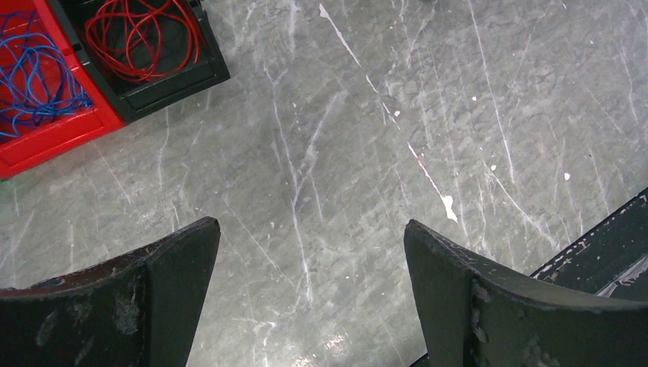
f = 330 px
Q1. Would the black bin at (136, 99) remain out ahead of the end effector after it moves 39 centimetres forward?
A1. no

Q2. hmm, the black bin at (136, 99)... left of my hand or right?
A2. left

